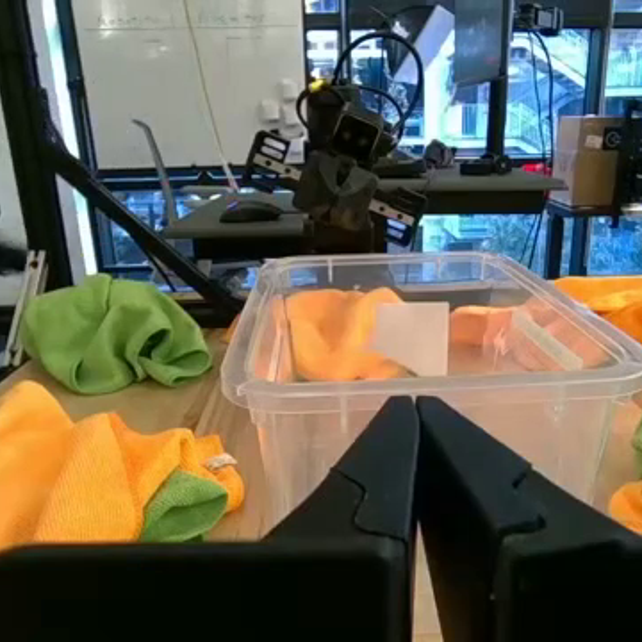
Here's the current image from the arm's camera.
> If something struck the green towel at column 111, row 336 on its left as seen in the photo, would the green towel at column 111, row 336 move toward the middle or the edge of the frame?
The middle
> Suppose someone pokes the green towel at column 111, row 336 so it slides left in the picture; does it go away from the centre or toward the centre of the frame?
Away from the centre
